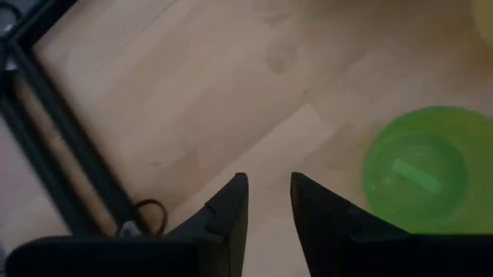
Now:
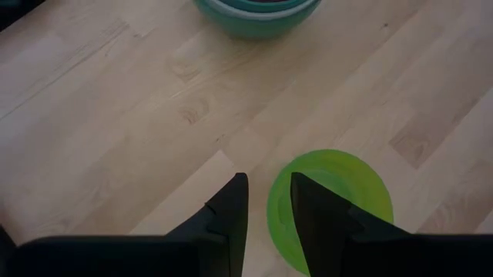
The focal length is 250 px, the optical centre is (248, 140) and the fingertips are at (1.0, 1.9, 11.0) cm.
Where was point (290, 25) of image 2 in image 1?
out of view
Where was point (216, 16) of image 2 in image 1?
out of view
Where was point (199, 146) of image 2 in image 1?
[285, 98]
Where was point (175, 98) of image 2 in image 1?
[261, 45]
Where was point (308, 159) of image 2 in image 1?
[410, 120]
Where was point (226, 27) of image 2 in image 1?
out of view
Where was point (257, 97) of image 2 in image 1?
[353, 45]
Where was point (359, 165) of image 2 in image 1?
[474, 125]
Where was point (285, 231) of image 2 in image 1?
[379, 198]
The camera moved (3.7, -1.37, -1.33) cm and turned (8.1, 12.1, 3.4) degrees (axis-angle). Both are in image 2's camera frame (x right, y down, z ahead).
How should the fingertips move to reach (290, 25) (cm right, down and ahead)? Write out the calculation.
In image 1: out of view, so can't triangulate
Depth by eye ~ 26.6 cm
Right of the camera = (x - centre x) * depth / focal length = (290 - 248) * 26.6 / 250 = 4.5 cm
Down from the camera = (y - centre y) * depth / focal length = (25 - 140) * 26.6 / 250 = -12.2 cm
From the fingertips = (right, down, depth) - fingertips = (4.5, -12.2, 26.6) - (1.0, 1.9, 11.0) = (3.5, -14.1, 15.6) cm
Is that point where the fingertips would close? no
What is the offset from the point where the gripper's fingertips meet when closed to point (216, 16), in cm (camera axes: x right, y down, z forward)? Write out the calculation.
In image 1: out of view, so can't triangulate
Depth by eye ~ 25.9 cm
Right of the camera ~ -3.3 cm
Down from the camera ~ -13.0 cm
From the fingertips = (right, down, depth) - fingertips = (-3.3, -13.0, 25.9) - (1.0, 1.9, 11.0) = (-4.3, -14.9, 14.9) cm
Is that point where the fingertips would close? no
